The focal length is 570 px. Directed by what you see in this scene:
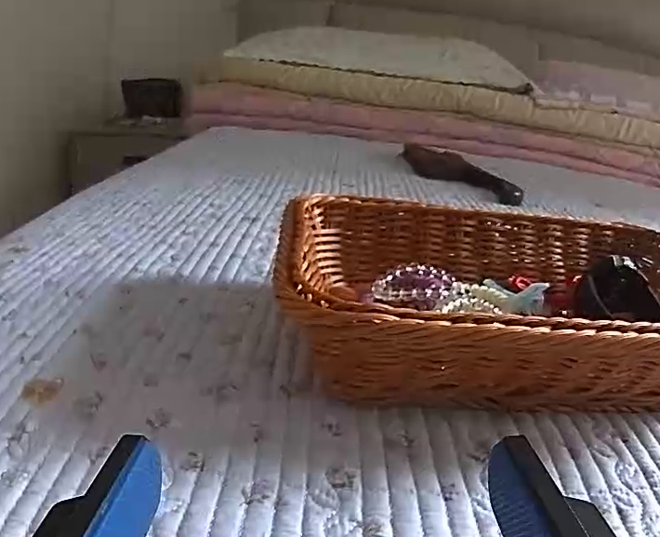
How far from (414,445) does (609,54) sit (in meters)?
1.834

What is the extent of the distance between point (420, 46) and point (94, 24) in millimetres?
1166

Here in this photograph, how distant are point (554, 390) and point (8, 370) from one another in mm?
281

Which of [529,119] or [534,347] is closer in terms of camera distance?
[534,347]

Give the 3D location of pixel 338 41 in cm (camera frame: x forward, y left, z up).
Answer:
(128.9, -2.1, 53.7)

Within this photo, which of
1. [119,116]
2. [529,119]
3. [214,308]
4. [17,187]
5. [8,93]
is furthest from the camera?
[119,116]

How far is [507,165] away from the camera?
3.608 ft

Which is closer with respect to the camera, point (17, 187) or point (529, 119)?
point (529, 119)

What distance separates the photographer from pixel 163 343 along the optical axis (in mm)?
310

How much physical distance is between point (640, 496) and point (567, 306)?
0.133 m

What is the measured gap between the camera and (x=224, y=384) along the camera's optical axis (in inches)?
10.96

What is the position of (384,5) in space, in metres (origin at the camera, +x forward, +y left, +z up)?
(1.662, -0.169, 0.824)

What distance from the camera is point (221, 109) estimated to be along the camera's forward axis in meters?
1.210

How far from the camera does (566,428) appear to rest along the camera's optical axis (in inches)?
10.38

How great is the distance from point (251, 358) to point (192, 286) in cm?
10.4

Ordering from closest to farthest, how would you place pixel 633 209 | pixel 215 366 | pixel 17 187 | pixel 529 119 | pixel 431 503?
pixel 431 503
pixel 215 366
pixel 633 209
pixel 529 119
pixel 17 187

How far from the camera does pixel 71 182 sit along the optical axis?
5.748 feet

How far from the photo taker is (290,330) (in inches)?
13.30

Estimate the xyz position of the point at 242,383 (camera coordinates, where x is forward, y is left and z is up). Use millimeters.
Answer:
(280, 44, -57)

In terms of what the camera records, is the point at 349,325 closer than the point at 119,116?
Yes

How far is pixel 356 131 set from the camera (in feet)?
3.948

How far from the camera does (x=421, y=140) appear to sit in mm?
1204

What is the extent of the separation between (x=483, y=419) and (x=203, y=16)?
1950 mm
